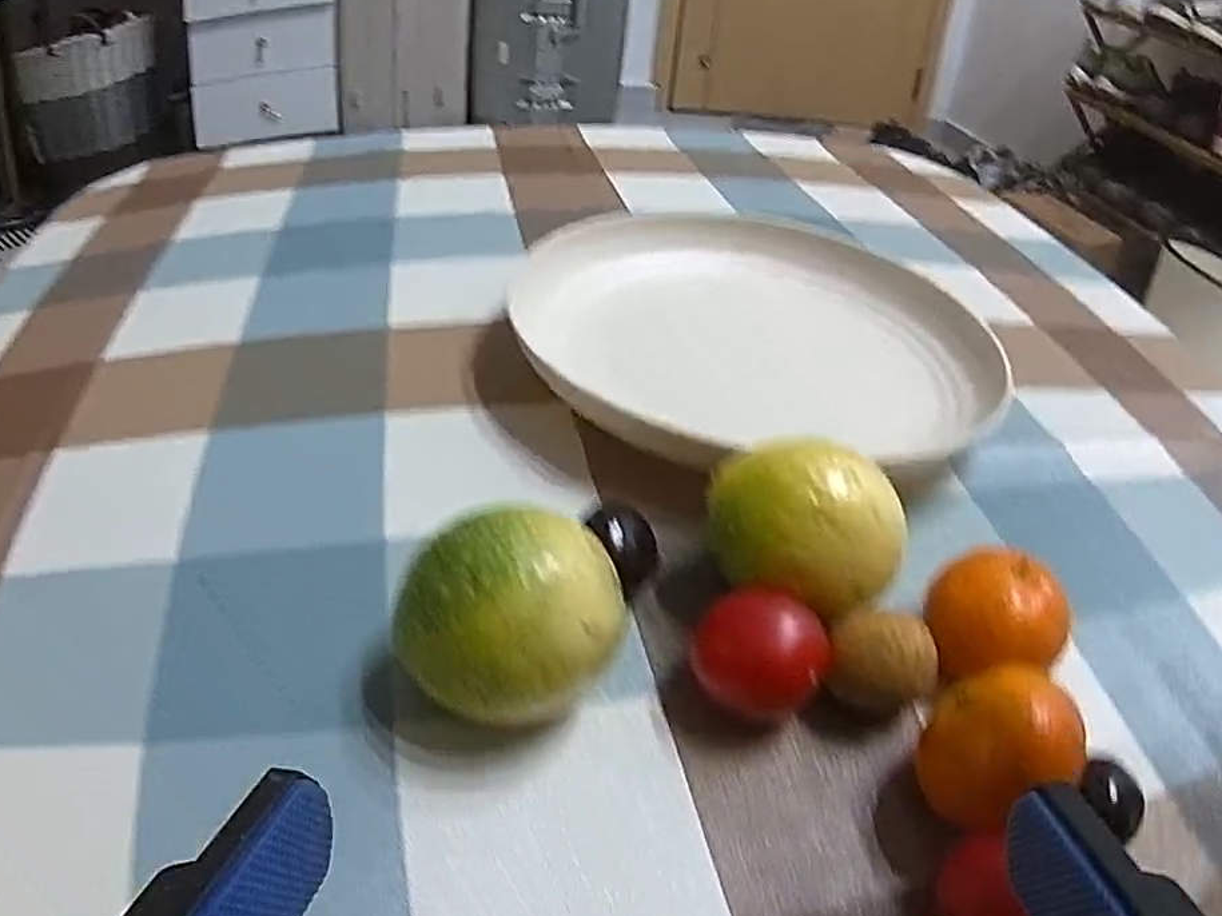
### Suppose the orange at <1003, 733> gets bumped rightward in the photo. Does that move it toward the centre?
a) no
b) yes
a

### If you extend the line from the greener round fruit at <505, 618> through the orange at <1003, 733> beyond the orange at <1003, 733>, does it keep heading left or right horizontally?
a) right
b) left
a

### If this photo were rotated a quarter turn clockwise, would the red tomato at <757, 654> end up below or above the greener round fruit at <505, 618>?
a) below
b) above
a

